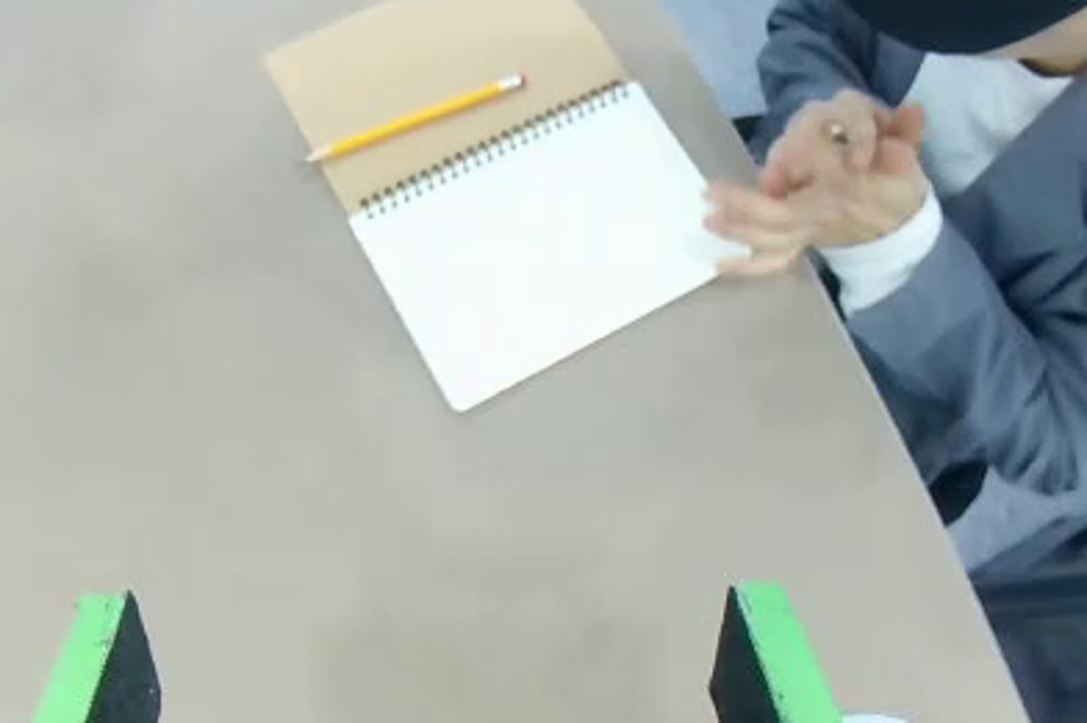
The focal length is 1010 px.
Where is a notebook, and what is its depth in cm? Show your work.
Position in the image: (525, 225)
Edges: (358, 237), (640, 88)
Apparent size = √((640 − 358)² + (237 − 88)²) = 319 px
True size ≈ 20.6 cm
Depth = focal length × true size / apparent size = 1010 × 20.6 / 319 = 65.2 cm
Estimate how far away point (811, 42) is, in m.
0.678
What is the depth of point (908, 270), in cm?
54.6
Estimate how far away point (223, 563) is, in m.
0.541
